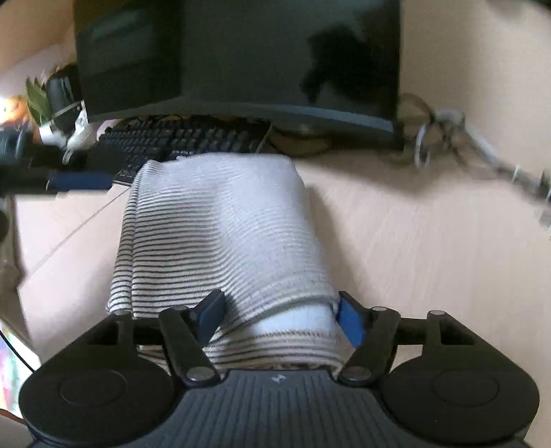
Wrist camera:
> For the point at (145, 403) and the point at (162, 235), which is farther from the camera?
In terms of distance to the camera, between the point at (145, 403) and the point at (162, 235) the larger belongs to the point at (162, 235).
> How much farther from the viewer is the point at (404, 47) than the point at (202, 276)?
Seen from the camera, the point at (404, 47) lies further off than the point at (202, 276) by about 5.7 inches.
> Guess how far the point at (447, 270) is from the lens.
The point at (447, 270) sits 8.5 inches from the camera.
> Taking the point at (295, 80) as the reference, how far behind it is the point at (489, 147) in depth?
From the camera, the point at (489, 147) is more distant than the point at (295, 80) by 2.5 inches.
> Compute the norm of the vector from the point at (447, 270) to the point at (145, 403).
Going straight from the point at (447, 270) to the point at (145, 403) covers 10.2 inches.
